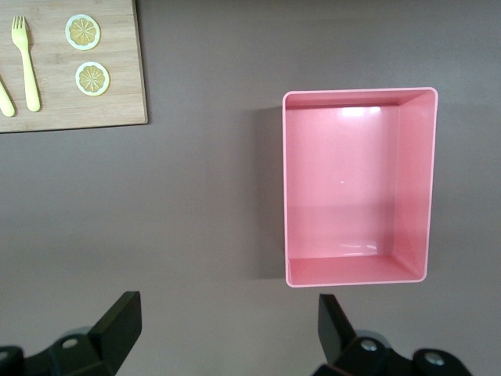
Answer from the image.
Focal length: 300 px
- distance from fingertips to the bin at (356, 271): 17.5 inches
